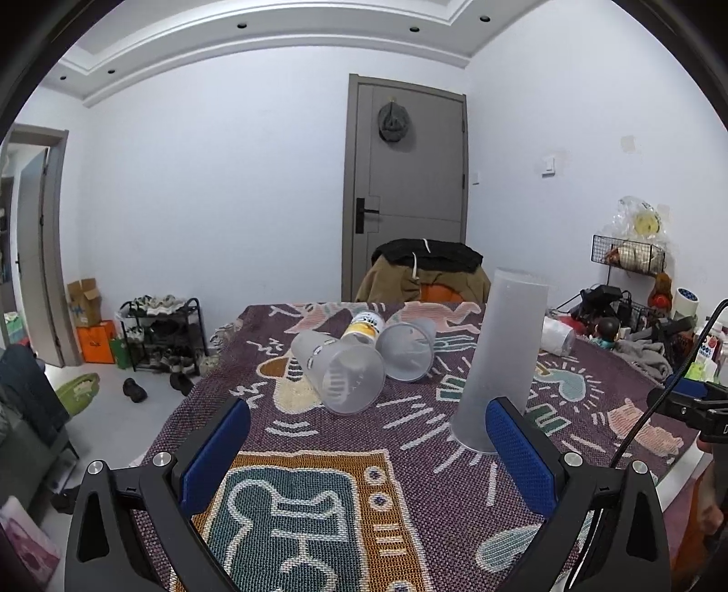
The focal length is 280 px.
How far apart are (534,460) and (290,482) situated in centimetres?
21.9

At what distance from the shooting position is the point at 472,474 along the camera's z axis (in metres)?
0.228

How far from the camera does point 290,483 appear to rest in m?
0.214

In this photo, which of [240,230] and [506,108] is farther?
[240,230]

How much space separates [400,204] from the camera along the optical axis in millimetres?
1782

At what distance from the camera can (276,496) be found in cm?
19.8

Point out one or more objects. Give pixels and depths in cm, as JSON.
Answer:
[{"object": "tall frosted plastic cup", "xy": [498, 360], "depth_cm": 23.6}, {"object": "yellow-labelled bottle", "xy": [364, 326], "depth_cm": 43.8}]

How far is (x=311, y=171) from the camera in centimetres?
161.1

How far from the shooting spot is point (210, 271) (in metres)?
1.677

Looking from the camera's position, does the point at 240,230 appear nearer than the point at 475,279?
No

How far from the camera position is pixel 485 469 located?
0.233 meters

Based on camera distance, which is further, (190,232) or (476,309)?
(190,232)

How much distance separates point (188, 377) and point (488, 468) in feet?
6.243

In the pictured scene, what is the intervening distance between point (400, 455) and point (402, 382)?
148mm

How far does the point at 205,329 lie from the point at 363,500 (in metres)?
1.967

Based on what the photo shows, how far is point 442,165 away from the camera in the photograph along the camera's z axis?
1.730 meters

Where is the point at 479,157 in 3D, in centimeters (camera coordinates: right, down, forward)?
(77.7, -108.7, 158.9)

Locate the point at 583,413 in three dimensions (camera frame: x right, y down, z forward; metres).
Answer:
(0.309, 0.137, 0.292)
